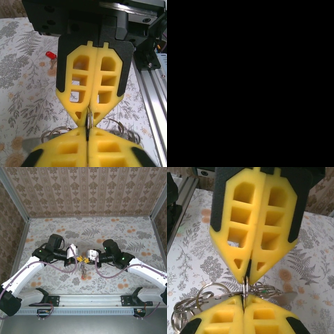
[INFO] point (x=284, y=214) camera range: 3.1 inches.
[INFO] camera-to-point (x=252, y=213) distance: 2.9 inches.
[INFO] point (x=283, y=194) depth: 3.0 inches.
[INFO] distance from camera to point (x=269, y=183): 2.9 inches.
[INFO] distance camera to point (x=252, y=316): 2.6 inches.
